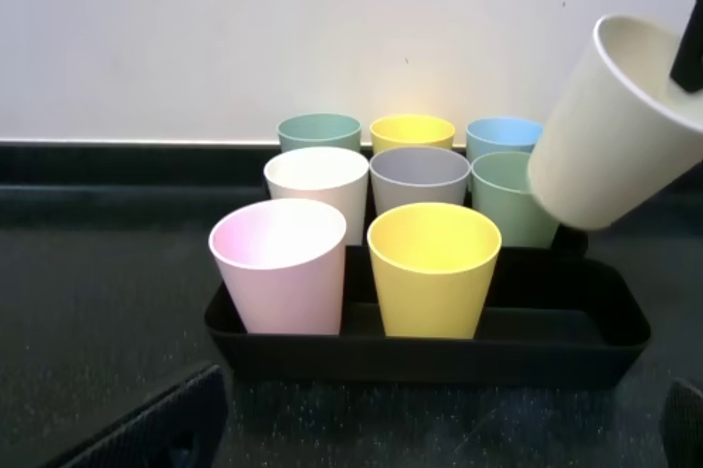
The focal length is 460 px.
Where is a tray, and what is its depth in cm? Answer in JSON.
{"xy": [563, 332], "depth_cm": 32.0}
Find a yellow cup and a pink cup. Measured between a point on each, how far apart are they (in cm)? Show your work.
Yellow cup: at (434, 240), depth ≈ 29.2 cm
Pink cup: at (277, 241), depth ≈ 29.0 cm
Offset in the image plane ≈ 9.9 cm
Depth offset = 29.2 - 29.0 = 0.2 cm
Straight-line distance = √(offset in the image plane² + depth offset²) = √(9.9² + 0.2²) = 9.9 cm
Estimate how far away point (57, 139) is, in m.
0.468
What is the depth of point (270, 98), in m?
0.450
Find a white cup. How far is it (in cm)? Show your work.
Position in the image: (632, 129)
Edges: (560, 98), (693, 165)
Span in the image = √((693 - 560)² + (165 - 98)²) = 149 px
True span ≈ 6.3 cm
Distance = focal length · true span / span in the image = 460 · 6.3 / 149 = 19.4 cm
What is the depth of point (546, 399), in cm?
27.5
